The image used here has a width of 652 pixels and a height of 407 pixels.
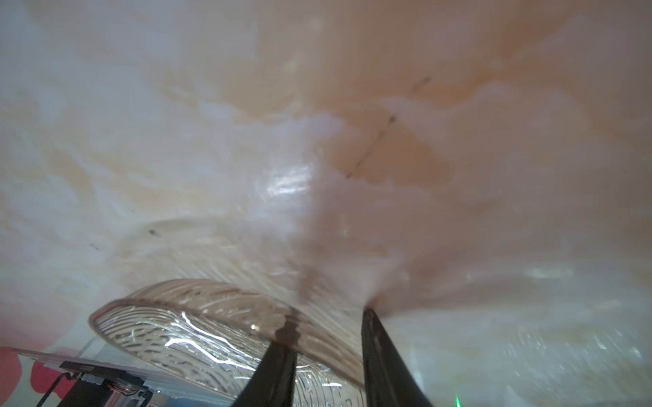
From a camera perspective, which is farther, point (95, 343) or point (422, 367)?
point (95, 343)

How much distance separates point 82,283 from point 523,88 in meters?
0.220

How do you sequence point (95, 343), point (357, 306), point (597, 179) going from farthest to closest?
point (95, 343) > point (357, 306) > point (597, 179)

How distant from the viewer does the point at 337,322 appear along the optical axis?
0.344 feet

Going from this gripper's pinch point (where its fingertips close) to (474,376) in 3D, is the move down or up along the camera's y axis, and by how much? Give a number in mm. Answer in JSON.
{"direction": "down", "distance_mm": 35}

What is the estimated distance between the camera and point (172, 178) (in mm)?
66

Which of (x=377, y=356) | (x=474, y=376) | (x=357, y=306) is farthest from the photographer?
(x=474, y=376)

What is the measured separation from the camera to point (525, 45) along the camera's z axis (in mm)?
34

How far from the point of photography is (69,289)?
0.152 meters

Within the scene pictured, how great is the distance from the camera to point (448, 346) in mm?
99

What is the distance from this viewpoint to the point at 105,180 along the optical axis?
7.3cm

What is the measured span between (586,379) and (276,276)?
0.132 m

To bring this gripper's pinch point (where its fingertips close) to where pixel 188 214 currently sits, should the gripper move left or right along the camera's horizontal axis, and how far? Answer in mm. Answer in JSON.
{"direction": "left", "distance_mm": 46}

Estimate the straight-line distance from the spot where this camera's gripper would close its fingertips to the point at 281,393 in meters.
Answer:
0.032

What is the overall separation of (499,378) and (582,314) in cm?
6.3

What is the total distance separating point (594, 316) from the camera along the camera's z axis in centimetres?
6.9

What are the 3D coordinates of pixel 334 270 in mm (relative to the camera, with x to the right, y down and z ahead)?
(2, 25, 79)

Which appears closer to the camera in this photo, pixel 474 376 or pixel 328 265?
pixel 328 265

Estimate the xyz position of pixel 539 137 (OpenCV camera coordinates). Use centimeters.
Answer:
(3.8, -1.0, 4.1)

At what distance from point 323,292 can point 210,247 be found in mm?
46

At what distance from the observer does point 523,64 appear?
0.036m

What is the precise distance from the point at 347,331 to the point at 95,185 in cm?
11.2

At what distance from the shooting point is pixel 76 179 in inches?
2.97

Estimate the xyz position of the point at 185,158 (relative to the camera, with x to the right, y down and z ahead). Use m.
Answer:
(-0.038, -0.009, 0.060)

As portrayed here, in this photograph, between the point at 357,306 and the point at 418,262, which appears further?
the point at 357,306

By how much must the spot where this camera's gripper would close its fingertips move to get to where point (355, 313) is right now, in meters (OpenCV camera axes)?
(0.012, -0.003, 0.002)
